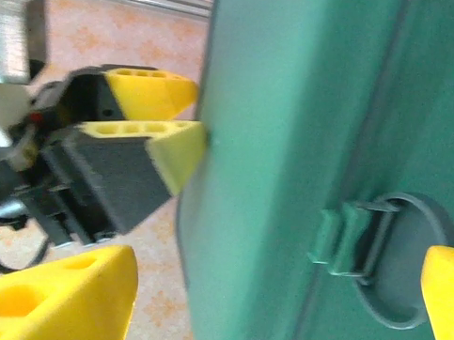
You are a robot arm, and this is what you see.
(1) The distance from the gripper fingertips to the grey oval latch is what? No need to be exact.
Solution: Approximately 59 mm
